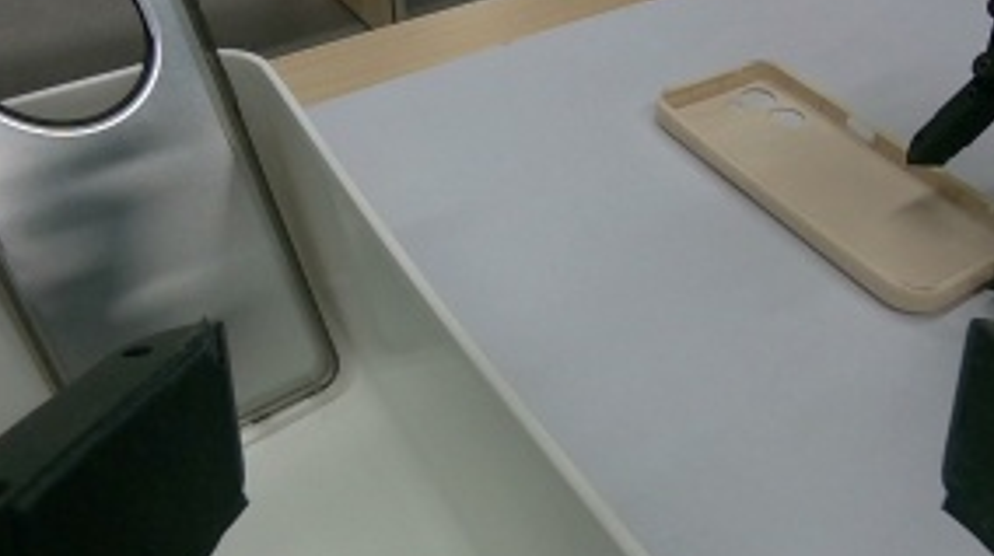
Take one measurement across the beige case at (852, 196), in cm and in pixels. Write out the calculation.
Actual span ≈ 17.1 cm
Edges: (684, 88), (985, 281)
Span in pixels = √((985 - 684)² + (281 - 88)²) = 358 px
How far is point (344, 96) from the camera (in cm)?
40.1
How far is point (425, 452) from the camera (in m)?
0.224
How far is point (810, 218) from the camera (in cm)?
32.1
